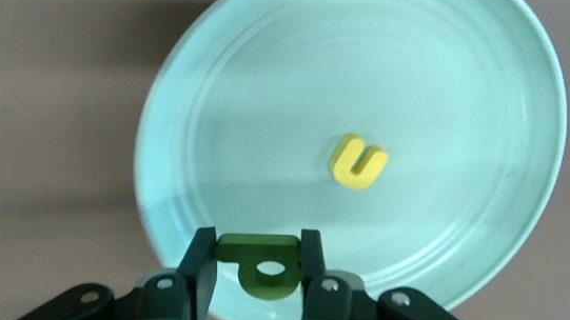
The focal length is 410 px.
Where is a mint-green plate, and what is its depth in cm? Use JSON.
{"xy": [395, 43], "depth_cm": 19.0}
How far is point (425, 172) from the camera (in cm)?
21.3
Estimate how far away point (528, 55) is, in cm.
18.5
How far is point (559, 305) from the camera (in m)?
0.263
